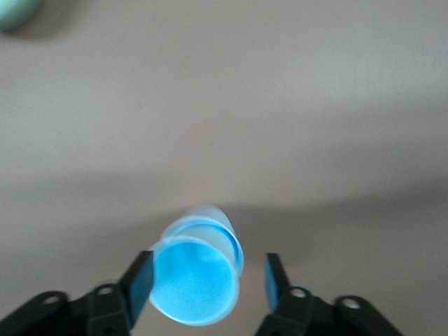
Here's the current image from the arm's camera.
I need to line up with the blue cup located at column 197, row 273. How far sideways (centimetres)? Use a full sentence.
To be in line with the blue cup located at column 197, row 273, the fingertips should slide 1.2 centimetres to the left.

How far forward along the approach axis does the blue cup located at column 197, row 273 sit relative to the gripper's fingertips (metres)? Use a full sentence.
The forward offset of the blue cup located at column 197, row 273 from the gripper's fingertips along the approach axis is 0.042 metres.

